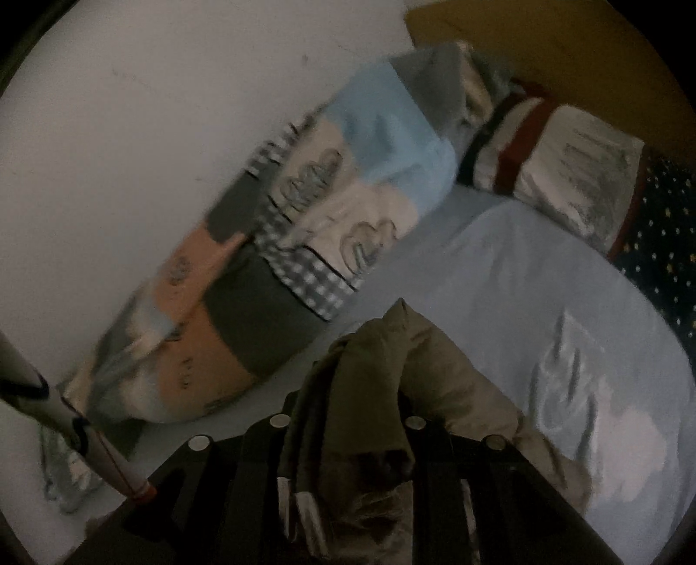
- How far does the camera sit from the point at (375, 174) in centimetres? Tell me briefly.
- It's 32.7 centimetres away.
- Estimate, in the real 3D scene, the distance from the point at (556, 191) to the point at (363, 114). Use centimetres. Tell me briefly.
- ~29.8 centimetres
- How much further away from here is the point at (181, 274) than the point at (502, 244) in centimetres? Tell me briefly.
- About 10.0 centimetres further away.
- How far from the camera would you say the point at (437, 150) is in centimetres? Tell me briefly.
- Maybe 33.0 centimetres.
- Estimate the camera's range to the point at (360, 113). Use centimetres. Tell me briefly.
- I'd estimate 30.6 centimetres.
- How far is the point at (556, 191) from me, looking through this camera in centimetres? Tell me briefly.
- About 27.2 centimetres.
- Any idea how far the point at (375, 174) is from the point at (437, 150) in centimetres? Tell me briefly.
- Roughly 10.9 centimetres.
